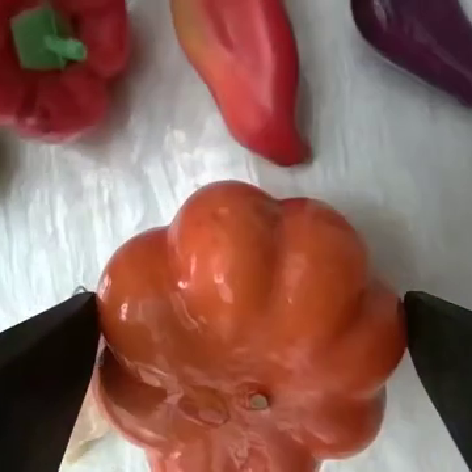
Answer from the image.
Q1. If a zoomed-in crop is centered on the dark purple eggplant and I want it on the orange-red tomato at [253, 320] instead, which way do I slide the crop, right or left?
A1. left

Q2. Is pulling the orange-red tomato at [253, 320] to the right in the photo a way to move it away from the dark purple eggplant?
A2. no

Q3. If the photo were flipped upside down, which of the dark purple eggplant or the orange-red tomato at [253, 320] would end up nearer the top edge?
A3. the orange-red tomato

Q4. With a gradient filter shading the upper part of the frame, which of the orange-red tomato at [253, 320] or the dark purple eggplant receives heavier shading?
A4. the dark purple eggplant

